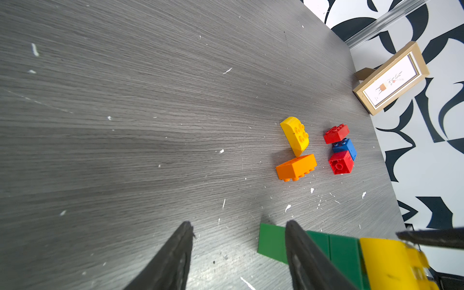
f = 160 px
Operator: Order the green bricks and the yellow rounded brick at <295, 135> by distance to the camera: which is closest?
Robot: the green bricks
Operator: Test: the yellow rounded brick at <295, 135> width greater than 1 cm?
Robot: yes
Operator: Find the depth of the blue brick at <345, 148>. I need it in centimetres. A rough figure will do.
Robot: 36 cm
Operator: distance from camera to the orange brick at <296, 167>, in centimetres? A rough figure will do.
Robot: 23 cm
